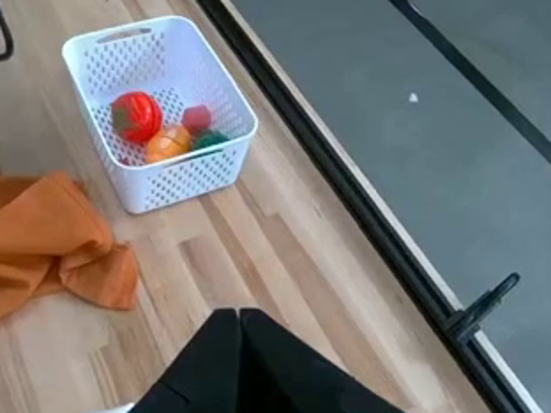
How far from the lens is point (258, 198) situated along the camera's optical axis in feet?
2.00

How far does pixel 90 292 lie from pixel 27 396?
105 millimetres

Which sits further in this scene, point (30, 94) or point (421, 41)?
point (421, 41)

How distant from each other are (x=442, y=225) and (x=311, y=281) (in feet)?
4.20

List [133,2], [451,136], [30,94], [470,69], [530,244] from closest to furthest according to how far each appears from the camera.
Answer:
[30,94], [133,2], [530,244], [451,136], [470,69]

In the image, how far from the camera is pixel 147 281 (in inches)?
20.82

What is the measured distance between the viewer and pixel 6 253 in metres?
0.47

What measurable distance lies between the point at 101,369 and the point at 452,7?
2316 mm

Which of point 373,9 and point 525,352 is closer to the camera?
point 525,352

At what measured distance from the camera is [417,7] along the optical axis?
2384 millimetres

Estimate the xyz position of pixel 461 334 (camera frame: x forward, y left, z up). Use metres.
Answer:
(0.531, -0.162, -0.114)

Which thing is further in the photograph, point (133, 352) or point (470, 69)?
point (470, 69)

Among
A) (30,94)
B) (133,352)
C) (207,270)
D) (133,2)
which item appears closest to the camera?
(133,352)

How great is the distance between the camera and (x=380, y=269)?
1.924 ft

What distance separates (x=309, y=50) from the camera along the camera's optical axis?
212.3cm

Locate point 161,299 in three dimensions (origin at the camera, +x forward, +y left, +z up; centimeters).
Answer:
(52.1, 10.6, -8.6)

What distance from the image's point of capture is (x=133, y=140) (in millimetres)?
593

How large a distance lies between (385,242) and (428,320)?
8.5 cm

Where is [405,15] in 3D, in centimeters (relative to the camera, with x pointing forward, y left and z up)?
(234.7, -48.8, 73.8)

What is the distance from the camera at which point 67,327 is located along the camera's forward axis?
48.6cm

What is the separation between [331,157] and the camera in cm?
64.8

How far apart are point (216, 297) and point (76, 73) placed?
0.953 ft
